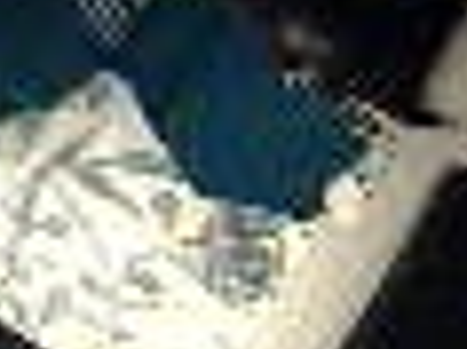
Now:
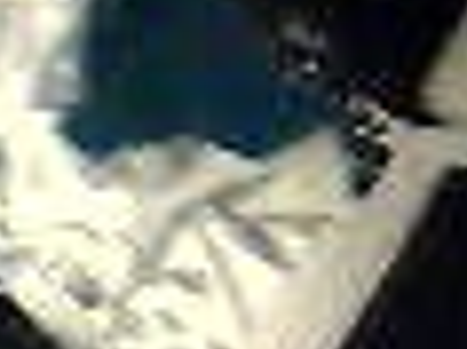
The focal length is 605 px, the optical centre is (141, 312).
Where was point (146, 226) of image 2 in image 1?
[21, 190]
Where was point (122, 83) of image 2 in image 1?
out of view
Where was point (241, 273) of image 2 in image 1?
[93, 215]
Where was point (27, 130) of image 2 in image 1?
out of view
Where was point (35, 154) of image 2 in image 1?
out of view
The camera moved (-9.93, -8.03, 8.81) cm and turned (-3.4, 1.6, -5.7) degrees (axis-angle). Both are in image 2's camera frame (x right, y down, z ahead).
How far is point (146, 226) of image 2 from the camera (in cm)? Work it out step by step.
In image 1: (21, 190)
Lens distortion: small
Without the rotation = (21, 190) rotated by (3.4, -1.6, 5.7) degrees = (16, 139)
Shift in x = 16 - 146 = -130 px
Pixels from centre = 16 - 141 = -125 px
Depth = (focal length * move right - pixels from centre * move ahead) / shift = (605 * (-9.93) - (-125) * 8.81) / (-130) = (-6007.65 - (-1101.25)) / (-130) = -4906.4 / (-130) = 37.7 cm
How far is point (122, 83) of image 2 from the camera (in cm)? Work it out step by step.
In image 1: out of view, so can't triangulate
Estimated depth ≈ 26.1 cm
